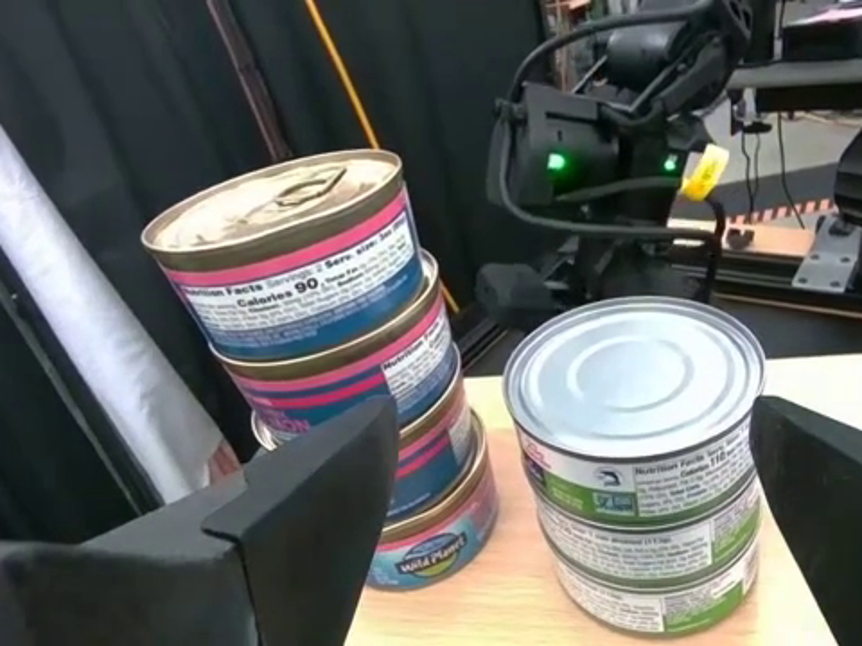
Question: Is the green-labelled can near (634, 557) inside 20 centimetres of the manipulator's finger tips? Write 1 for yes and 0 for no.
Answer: 1

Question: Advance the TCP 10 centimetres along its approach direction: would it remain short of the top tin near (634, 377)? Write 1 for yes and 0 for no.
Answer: 0

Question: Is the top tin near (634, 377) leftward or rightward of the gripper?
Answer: right

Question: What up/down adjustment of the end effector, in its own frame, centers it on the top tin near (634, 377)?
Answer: down: 2.7 centimetres

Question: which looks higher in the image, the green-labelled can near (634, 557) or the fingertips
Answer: the fingertips

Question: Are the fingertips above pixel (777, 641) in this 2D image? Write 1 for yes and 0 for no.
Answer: 1

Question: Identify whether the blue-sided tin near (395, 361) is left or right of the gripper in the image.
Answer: left

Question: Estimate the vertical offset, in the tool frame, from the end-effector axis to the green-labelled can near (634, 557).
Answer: down: 7.9 centimetres

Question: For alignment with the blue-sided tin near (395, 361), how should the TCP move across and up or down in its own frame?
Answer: left: 5.2 centimetres, then down: 2.3 centimetres

